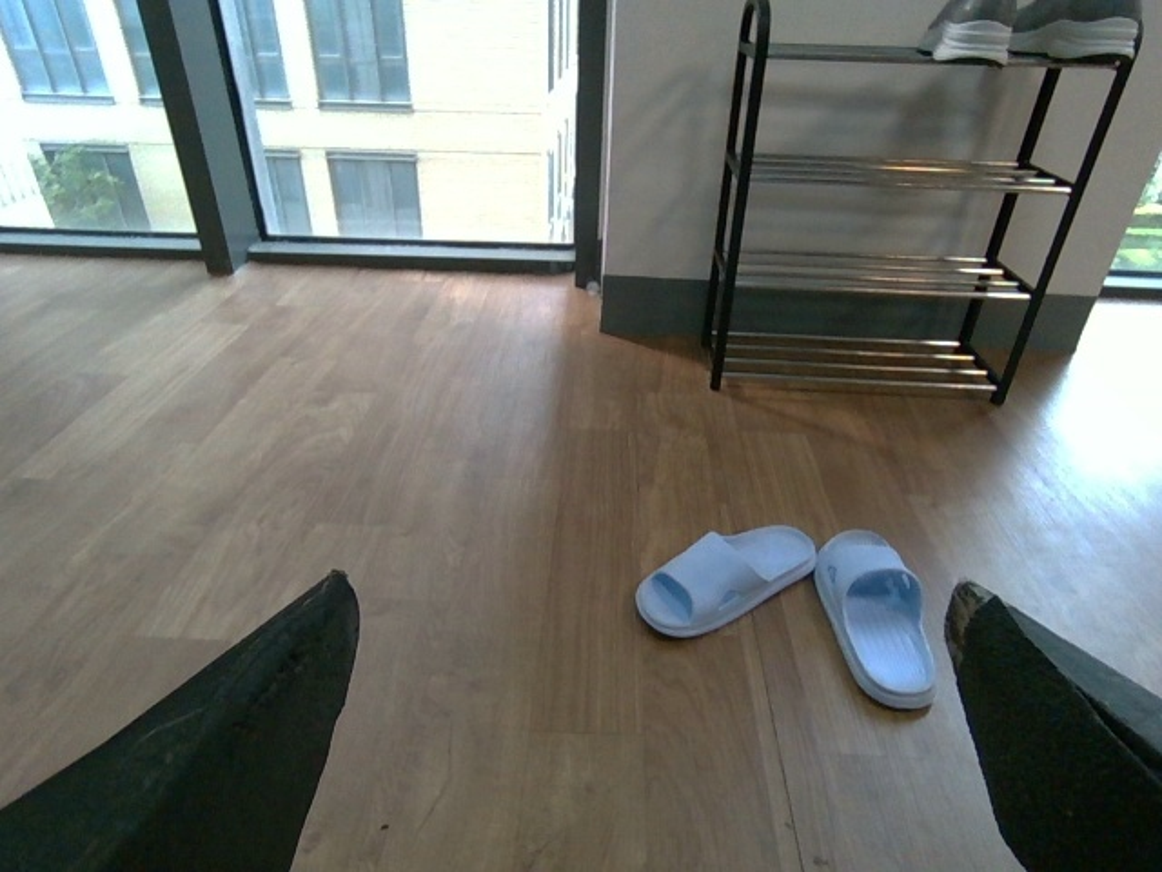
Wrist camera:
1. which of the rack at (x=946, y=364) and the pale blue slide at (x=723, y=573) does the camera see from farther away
rack
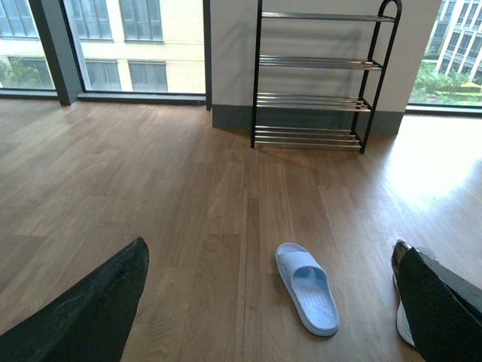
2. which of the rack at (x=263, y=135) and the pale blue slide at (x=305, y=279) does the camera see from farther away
rack
